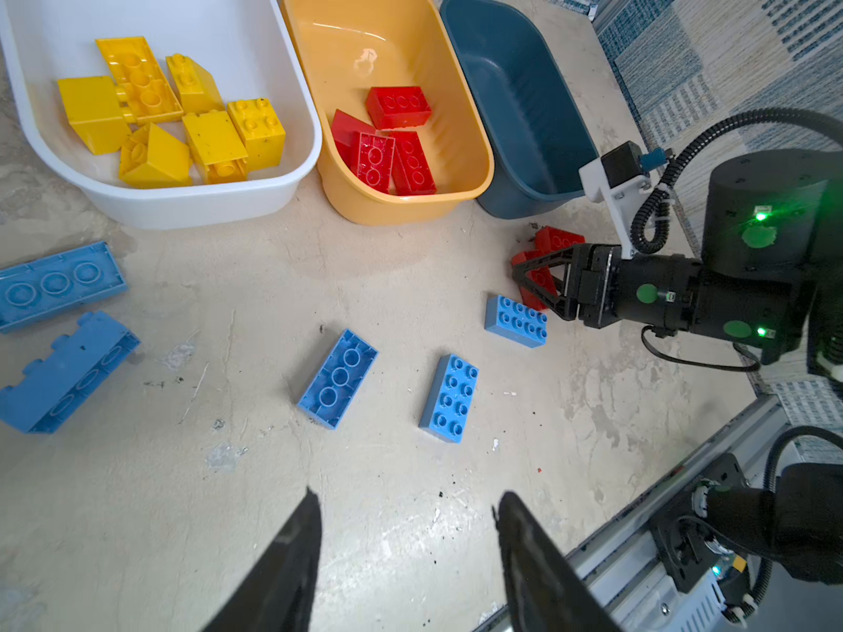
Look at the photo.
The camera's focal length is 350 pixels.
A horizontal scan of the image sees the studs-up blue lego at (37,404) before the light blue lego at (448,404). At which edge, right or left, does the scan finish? right
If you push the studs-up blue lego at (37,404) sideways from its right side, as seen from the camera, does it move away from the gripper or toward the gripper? away from the gripper
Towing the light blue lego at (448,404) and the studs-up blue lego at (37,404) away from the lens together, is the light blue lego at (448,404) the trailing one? no
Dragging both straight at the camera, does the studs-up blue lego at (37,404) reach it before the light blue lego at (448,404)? yes
